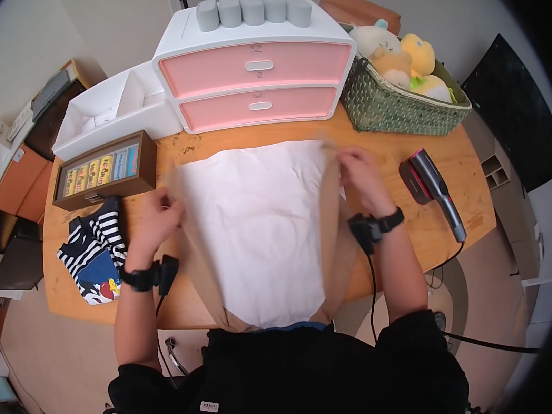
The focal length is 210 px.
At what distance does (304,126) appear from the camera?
1.588 ft

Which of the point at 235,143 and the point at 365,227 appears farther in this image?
the point at 235,143

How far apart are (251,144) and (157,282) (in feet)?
1.088

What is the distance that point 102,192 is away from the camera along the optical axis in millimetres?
340

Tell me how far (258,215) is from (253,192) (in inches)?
1.83

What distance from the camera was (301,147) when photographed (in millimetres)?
450

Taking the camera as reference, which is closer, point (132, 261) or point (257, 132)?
point (132, 261)

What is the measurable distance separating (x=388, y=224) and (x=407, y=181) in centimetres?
20.6

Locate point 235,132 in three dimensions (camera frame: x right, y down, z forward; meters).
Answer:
(-0.089, -0.171, 0.459)

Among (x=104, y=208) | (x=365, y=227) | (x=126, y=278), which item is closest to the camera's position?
(x=126, y=278)

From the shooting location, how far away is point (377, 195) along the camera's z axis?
0.315m

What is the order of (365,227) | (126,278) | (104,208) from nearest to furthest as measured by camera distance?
(126,278) → (365,227) → (104,208)

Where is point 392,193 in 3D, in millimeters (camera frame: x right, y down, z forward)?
(276, -31, 446)

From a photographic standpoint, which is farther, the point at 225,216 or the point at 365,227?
the point at 225,216

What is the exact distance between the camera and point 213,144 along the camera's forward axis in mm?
445

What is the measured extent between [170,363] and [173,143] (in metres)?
1.050

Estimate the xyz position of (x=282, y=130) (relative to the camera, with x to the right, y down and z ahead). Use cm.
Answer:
(1.7, -17.7, 47.2)

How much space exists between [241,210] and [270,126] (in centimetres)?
21.8

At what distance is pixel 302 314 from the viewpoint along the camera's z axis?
1.207 feet

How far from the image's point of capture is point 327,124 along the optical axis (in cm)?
49.1

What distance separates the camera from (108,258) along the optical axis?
0.311 meters

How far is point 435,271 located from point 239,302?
1.393 meters

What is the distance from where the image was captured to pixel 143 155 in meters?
0.363
